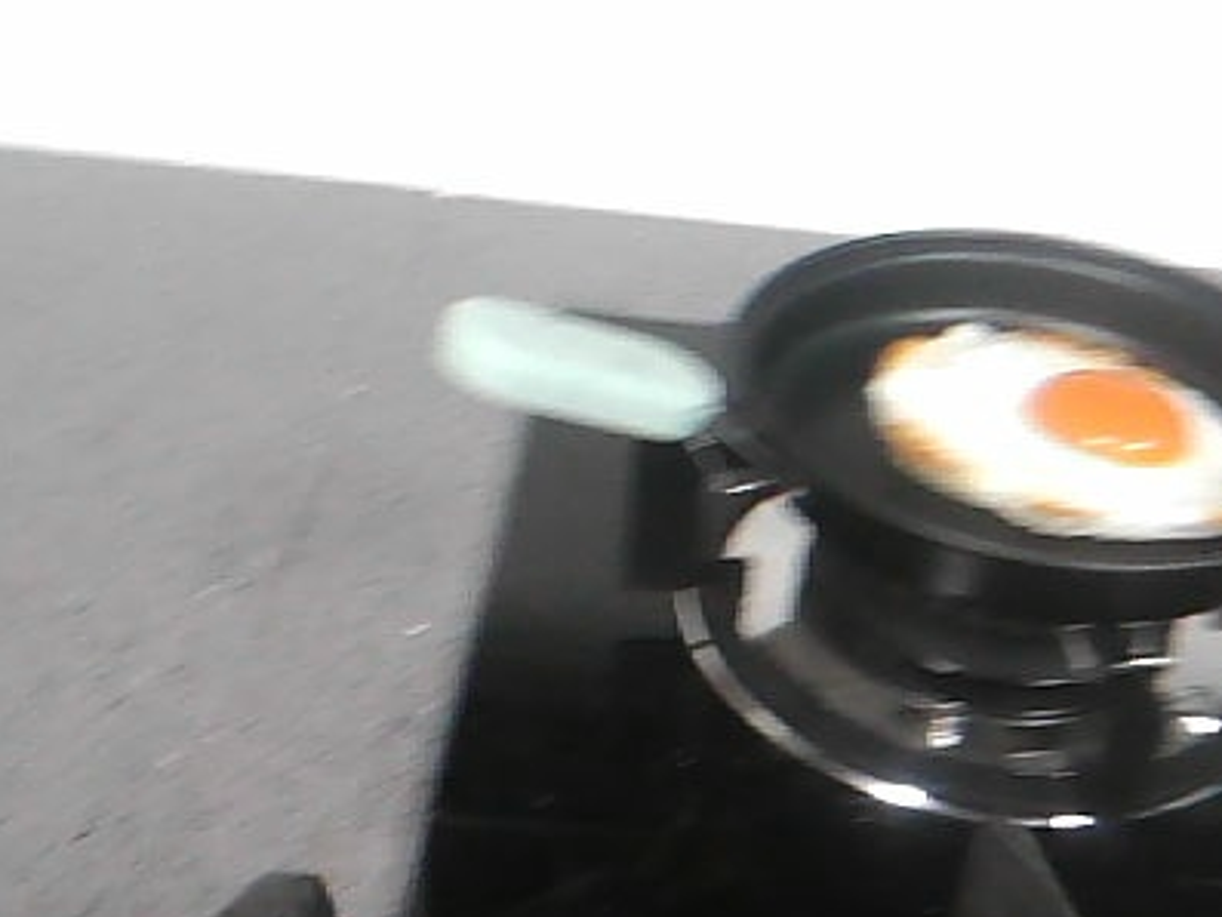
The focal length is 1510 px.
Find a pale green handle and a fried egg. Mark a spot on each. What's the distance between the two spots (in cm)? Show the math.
Pale green handle: at (567, 364), depth ≈ 32.3 cm
Fried egg: at (1075, 429), depth ≈ 39.6 cm
Difference across the image ≈ 12.8 cm
Depth difference = 39.6 - 32.3 = 7.3 cm
Total distance = √(difference across the image² + depth difference²) = √(12.8² + 7.3²) = 14.7 cm
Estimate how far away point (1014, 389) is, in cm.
41.1
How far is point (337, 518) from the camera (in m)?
0.472
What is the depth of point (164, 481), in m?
0.479
